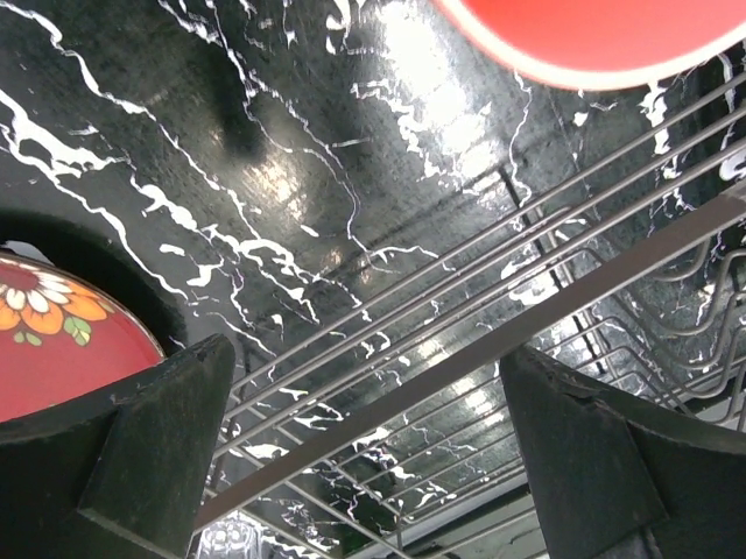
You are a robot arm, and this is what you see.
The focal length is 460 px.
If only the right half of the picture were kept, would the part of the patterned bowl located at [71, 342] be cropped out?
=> yes
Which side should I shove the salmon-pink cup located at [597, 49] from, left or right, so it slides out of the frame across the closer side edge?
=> left
